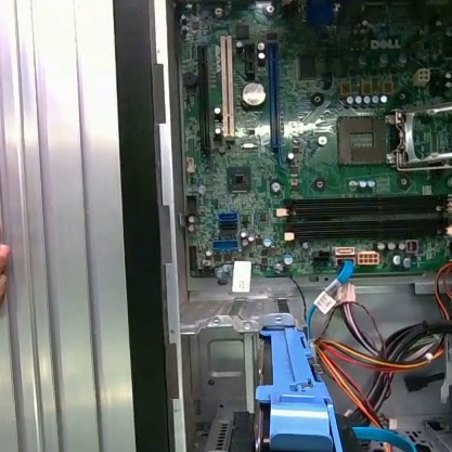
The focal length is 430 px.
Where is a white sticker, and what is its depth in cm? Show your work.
Pixel: (241, 268)
Opposite edges: (241, 261), (241, 292)
Span in the image = 292 − 261 = 31 px
Real span ≈ 2.4 cm
Distance = focal length × real span ÷ span in the image = 430 × 2.4 ÷ 31 = 33.3 cm
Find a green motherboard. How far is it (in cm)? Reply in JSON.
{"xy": [296, 192], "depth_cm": 38.1}
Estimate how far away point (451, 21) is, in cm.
37.1
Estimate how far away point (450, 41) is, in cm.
37.2
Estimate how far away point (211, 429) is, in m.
0.379
